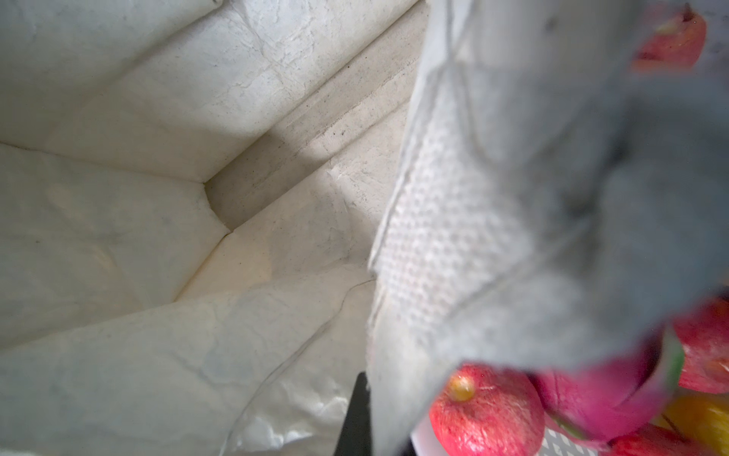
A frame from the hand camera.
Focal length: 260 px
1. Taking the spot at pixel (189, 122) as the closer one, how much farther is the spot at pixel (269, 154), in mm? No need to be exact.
47
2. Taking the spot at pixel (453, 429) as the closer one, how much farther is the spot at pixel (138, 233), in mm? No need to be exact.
76
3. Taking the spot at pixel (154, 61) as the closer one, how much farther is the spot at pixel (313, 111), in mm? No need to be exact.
74
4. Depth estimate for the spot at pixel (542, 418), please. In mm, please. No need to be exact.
141
